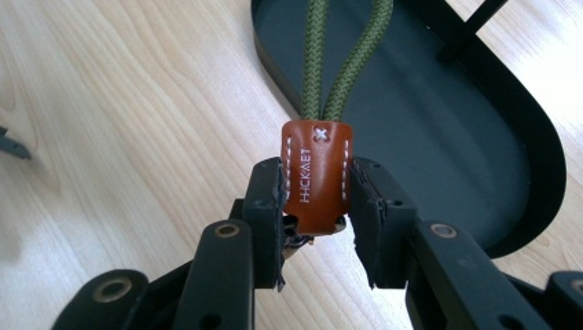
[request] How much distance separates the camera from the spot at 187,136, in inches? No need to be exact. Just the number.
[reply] 9
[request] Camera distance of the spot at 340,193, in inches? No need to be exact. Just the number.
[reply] 4
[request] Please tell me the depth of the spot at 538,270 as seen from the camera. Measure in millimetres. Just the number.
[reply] 230
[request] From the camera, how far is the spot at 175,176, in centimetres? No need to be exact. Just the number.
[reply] 23
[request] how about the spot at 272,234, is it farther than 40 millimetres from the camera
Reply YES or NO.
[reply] YES.
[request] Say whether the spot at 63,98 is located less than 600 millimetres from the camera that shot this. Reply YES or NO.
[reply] YES.
